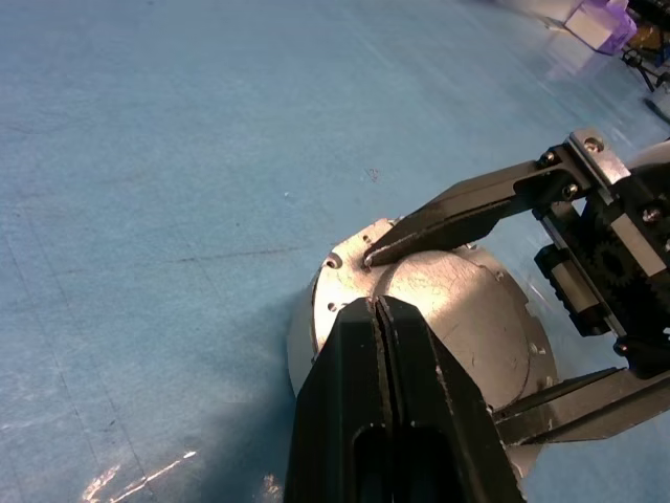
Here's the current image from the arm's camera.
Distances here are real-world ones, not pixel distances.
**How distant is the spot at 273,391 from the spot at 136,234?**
0.079 m

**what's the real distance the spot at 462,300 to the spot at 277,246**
0.084 m

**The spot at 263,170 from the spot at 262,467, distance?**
0.135 m

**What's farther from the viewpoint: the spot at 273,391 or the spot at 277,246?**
the spot at 277,246

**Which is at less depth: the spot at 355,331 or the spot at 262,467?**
the spot at 355,331

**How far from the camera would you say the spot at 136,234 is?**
0.157 m

